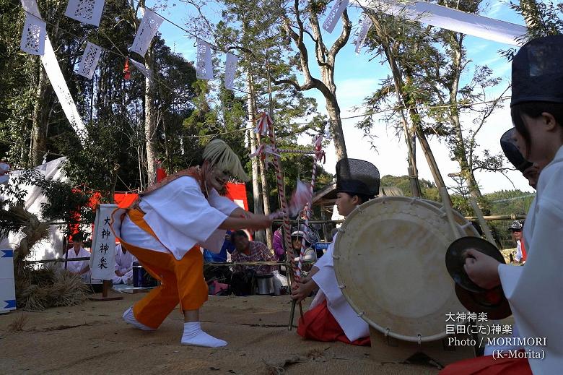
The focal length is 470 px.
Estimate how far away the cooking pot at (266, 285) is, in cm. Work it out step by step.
Endpoints: (265, 274), (265, 295)
Physical size: about 30.4 cm
Apparent size = 295 - 274 = 21 px
Distance = focal length * physical size / apparent size = 470 * 30.4 / 21 = 680.4 cm
